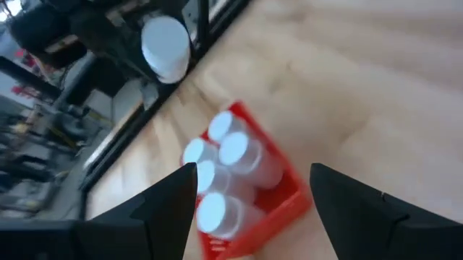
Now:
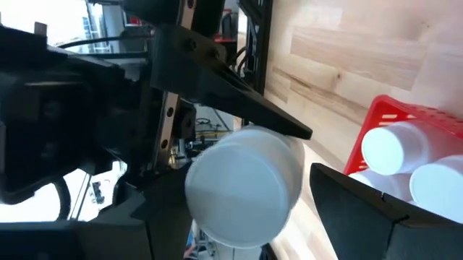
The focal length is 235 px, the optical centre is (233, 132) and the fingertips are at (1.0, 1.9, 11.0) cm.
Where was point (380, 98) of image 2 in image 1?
[238, 102]
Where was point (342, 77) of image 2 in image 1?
[228, 100]
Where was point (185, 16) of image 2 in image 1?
out of view
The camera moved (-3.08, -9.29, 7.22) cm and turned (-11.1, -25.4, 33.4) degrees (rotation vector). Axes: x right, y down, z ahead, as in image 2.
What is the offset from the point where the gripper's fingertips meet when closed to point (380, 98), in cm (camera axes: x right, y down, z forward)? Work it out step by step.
In image 1: (238, 102)
Lens distortion: small
With the camera's turn undone = (238, 102) rotated by (11.1, 25.4, -33.4) degrees = (312, 20)
Shift in y = 20 - 98 = -78 px
Pixels from centre = 20 - 132 = -112 px
Depth = (focal length * move down - pixels from centre * move ahead) / shift = (235 * (-9.29) - (-112) * 7.22) / (-78) = (-2183.15 - (-808.64)) / (-78) = -1374.51 / (-78) = 17.6 cm
Right of the camera ~ 11.2 cm
Down from the camera ~ -2.6 cm
Offset = (right, down, depth) - fingertips = (11.2, -2.6, 17.6) - (1.0, 1.9, 11.0) = (10.2, -4.5, 6.6) cm
Would closing now pinch that exact spot? no
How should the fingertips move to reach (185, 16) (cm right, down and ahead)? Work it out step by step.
In image 1: out of view, so can't triangulate
Depth ~ 11.8 cm
Right of the camera = (x - centre x) * depth / focal length = (185 - 233) * 11.8 / 235 = -2.4 cm
Down from the camera = (y - centre y) * depth / focal length = (16 - 132) * 11.8 / 235 = -5.8 cm
Offset = (right, down, depth) - fingertips = (-2.4, -5.8, 11.8) - (1.0, 1.9, 11.0) = (-3.4, -7.7, 0.8) cm
Would closing now pinch that exact spot? no
